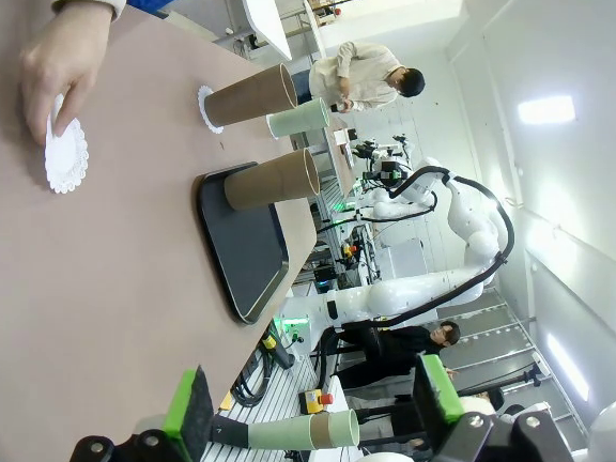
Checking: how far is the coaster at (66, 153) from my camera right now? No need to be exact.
It's about 33 cm away.

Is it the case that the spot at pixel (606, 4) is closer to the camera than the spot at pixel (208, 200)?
No

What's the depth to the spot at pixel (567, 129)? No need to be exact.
Around 270 cm.

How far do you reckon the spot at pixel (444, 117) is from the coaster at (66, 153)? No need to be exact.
577 cm

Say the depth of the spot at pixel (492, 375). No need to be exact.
374 cm or so.

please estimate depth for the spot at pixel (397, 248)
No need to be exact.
Roughly 276 cm.

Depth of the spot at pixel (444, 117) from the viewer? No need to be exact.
About 538 cm.

